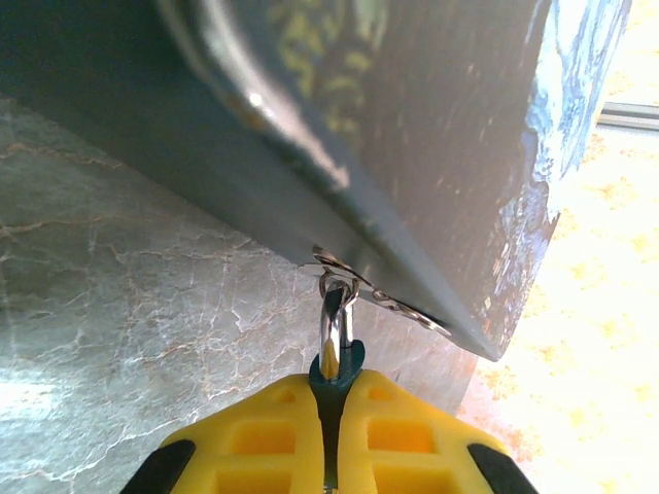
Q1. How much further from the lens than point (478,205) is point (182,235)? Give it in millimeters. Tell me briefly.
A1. Approximately 31 mm.

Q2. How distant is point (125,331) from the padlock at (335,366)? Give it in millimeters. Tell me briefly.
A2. 58 mm

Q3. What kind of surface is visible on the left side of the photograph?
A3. A grey, veined, marble-like surface.

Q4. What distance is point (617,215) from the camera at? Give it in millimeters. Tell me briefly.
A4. 647 mm or so.

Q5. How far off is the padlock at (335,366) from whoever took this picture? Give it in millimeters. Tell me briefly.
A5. 83 mm or so.

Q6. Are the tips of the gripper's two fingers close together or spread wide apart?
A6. Close together.

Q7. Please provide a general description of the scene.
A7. A gripper with yellow fingers is positioned at a curved silver metal loop, which meets twisted metal links beside a large dark grey object with worn surfaces. A grey surface with pale veins lies to the left, and a brightly lit, pale patterned area is visible to the right.

